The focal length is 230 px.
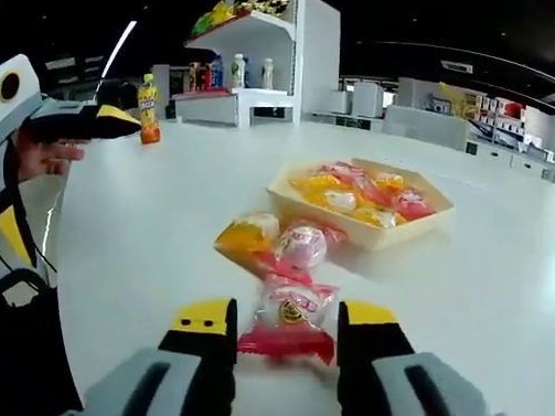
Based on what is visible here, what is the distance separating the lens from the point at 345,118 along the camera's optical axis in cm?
249.5

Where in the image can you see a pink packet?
(302, 244)

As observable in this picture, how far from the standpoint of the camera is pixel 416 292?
13.7 cm

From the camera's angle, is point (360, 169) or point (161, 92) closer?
point (360, 169)

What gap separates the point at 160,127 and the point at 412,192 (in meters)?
1.188

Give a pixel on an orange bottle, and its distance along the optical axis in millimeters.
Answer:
(148, 105), 562 millimeters

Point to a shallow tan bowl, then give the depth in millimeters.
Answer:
(398, 235), 171 millimeters

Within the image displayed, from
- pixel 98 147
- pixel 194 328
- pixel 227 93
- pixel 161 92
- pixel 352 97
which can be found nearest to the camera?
pixel 194 328

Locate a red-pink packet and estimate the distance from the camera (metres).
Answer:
(290, 312), 0.109 metres

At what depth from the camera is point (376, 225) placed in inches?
6.89

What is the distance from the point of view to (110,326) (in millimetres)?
102

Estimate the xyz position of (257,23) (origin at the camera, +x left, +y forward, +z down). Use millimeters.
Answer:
(101, 813, -837)

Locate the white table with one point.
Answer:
[507, 277]

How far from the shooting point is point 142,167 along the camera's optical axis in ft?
1.324

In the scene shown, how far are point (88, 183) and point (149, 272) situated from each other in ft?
1.013

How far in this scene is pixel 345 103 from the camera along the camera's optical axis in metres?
2.410

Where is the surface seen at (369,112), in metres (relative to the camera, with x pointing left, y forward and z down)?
(-0.992, 2.220, -1.030)

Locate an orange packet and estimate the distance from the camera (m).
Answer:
[247, 237], 0.174 m

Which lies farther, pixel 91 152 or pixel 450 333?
pixel 91 152

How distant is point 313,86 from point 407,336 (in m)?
3.111

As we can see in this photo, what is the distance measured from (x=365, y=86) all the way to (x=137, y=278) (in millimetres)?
2612

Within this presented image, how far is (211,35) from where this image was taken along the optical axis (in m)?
0.961

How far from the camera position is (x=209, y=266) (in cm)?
16.7
